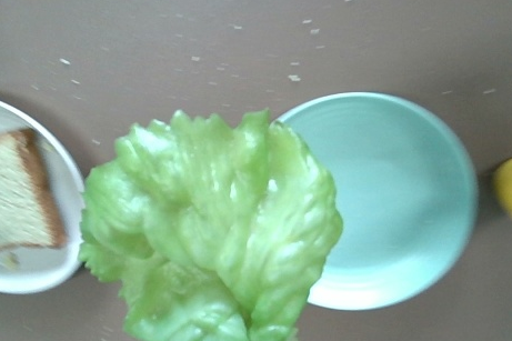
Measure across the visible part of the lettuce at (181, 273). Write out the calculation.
Physical size: about 6.9 cm
Edges: (82, 246), (303, 307)
Apparent size = sqrt((303 - 82)^2 + (307 - 246)^2) = 229 px
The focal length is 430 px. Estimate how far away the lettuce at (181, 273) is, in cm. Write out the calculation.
Depth = focal length * physical size / apparent size = 430 * 6.9 / 229 = 13.0 cm
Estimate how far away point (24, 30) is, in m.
0.36
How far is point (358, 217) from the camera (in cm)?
39.0
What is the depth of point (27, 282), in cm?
43.3
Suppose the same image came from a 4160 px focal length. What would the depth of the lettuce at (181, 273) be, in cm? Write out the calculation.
Depth = focal length * physical size / apparent size = 4160 * 6.9 / 229 = 125.3 cm
